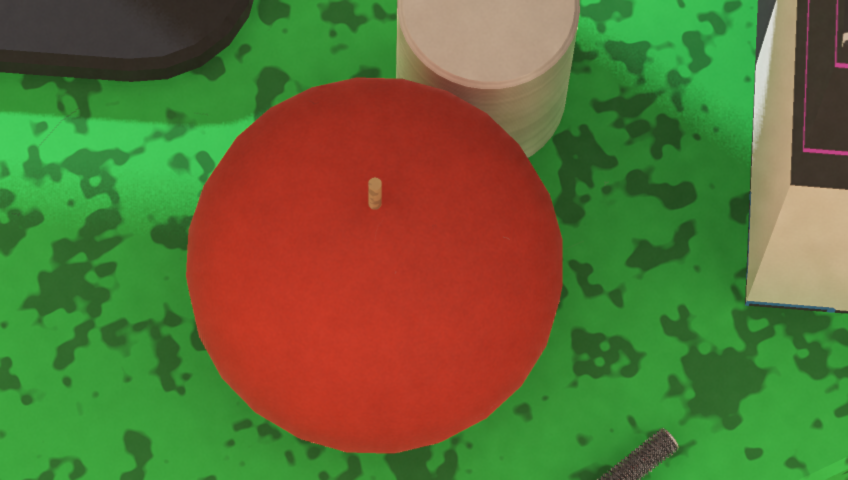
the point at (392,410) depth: 545 millimetres
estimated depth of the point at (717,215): 614 millimetres
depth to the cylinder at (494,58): 575 millimetres
